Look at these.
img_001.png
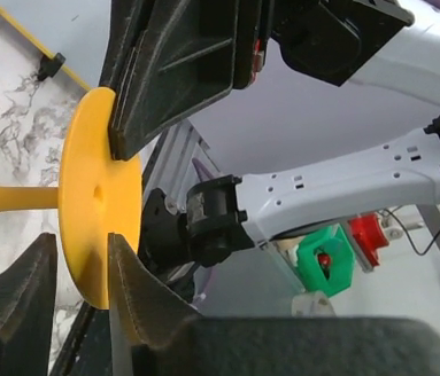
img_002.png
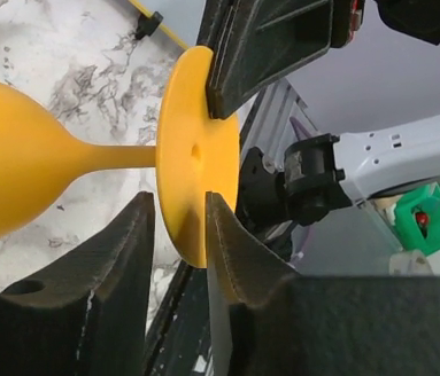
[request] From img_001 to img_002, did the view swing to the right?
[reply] No
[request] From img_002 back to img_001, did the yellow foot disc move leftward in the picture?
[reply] Yes
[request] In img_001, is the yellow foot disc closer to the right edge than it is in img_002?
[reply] No
